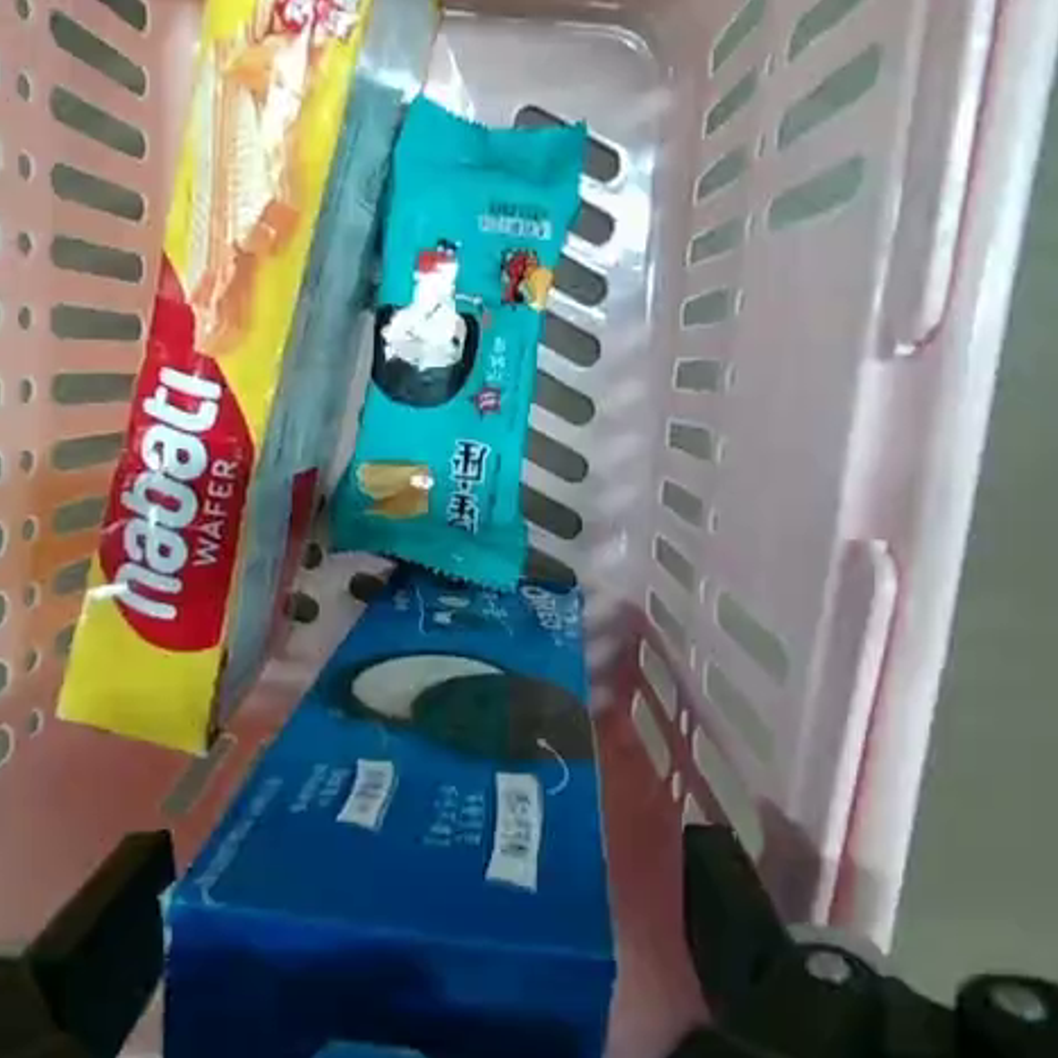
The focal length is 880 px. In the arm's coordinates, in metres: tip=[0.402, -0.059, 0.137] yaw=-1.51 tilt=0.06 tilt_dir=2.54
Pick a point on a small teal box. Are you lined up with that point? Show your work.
Small teal box: at (454, 340)
Where the gripper would land: (437, 834)
Gap right in the picture ≈ -0.004 m
Gap up in the picture ≈ 0.090 m
Picture right, in the arm's axes = (cos(yaw), sin(yaw)) = (cos(-1.51), sin(-1.51)) = (0.061, -0.998)
Picture up, in the arm's axes = (-sin(yaw), cos(yaw)) = (0.998, 0.061)
Move = gap right * picture right + gap up * picture up = -0.004 * (0.061, -0.998) + 0.090 * (0.998, 0.061) = (0.090, 0.009) m
Goal = tip + move = (0.402, -0.059) + (0.090, 0.009) = (0.492, -0.050) m
Length of the move = sqrt(0.090^2 + 0.009^2) = 0.090 m
Lined up (within 0.02 m)? 0.090 >= 0.02, so no
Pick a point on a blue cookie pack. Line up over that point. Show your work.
Blue cookie pack: at (404, 841)
Where the gripper would land: (437, 834)
Gap right in the picture ≈ -0.002 m
Gap up in the picture ≈ 0.013 m
Picture right, in the arm's axes = (cos(yaw), sin(yaw)) = (cos(-1.51), sin(-1.51)) = (0.061, -0.998)
Picture up, in the arm's axes = (-sin(yaw), cos(yaw)) = (0.998, 0.061)
Move = gap right * picture right + gap up * picture up = -0.002 * (0.061, -0.998) + 0.013 * (0.998, 0.061) = (0.013, 0.003) m
Goal = tip + move = (0.402, -0.059) + (0.013, 0.003) = (0.415, -0.056) m
Length of the move = sqrt(0.013^2 + 0.003^2) = 0.013 m
Lined up already (within 0.02 m)? 0.013 < 0.02, so yes
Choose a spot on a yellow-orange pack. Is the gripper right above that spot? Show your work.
Yellow-orange pack: at (220, 411)
Where the gripper would land: (437, 834)
Gap right in the picture ≈ -0.047 m
Gap up in the picture ≈ 0.074 m
Picture right, in the arm's axes = (cos(yaw), sin(yaw)) = (cos(-1.51), sin(-1.51)) = (0.061, -0.998)
Picture up, in the arm's axes = (-sin(yaw), cos(yaw)) = (0.998, 0.061)
Move = gap right * picture right + gap up * picture up = -0.047 * (0.061, -0.998) + 0.074 * (0.998, 0.061) = (0.071, 0.051) m
Goal = tip + move = (0.402, -0.059) + (0.071, 0.051) = (0.473, -0.008) m
Length of the move = sqrt(0.071^2 + 0.051^2) = 0.087 m
Lined up (within 0.02 m)? 0.087 >= 0.02, so no
